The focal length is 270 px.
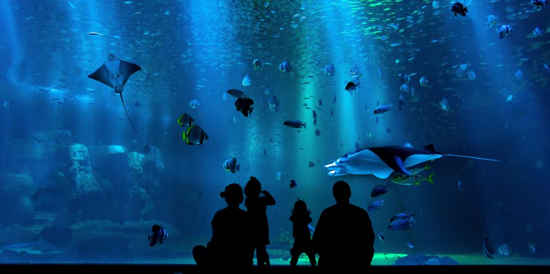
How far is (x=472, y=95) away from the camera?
17.5 meters

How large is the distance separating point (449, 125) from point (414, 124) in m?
2.36

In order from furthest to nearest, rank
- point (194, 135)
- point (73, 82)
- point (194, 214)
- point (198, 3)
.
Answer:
point (194, 214) > point (73, 82) > point (198, 3) > point (194, 135)

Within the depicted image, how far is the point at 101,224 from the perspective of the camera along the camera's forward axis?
18734 millimetres

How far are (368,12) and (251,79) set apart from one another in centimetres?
807

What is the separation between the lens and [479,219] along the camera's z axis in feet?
67.2

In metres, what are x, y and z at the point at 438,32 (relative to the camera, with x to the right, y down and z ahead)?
(7.46, -4.78, 12.55)

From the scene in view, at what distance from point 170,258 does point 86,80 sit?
13.6m

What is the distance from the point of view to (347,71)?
16.2 m

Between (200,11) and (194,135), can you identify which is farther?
(200,11)

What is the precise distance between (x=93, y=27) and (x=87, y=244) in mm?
12530

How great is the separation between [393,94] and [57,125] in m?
29.2

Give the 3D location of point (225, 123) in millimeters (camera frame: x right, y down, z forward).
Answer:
(-4885, -1308, 27281)

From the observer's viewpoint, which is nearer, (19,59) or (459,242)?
(19,59)

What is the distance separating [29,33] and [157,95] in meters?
8.01

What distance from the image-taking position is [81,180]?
66.7ft

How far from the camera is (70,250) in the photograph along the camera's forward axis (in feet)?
54.0

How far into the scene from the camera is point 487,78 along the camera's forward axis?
625 inches

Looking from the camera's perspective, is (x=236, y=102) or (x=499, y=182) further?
(x=499, y=182)

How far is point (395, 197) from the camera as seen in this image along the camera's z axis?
29.9 meters

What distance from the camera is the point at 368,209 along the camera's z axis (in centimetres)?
784

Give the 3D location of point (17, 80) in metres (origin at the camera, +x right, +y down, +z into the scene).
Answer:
(-19.02, -4.14, 20.27)

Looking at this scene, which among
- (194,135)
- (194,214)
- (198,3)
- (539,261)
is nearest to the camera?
(194,135)
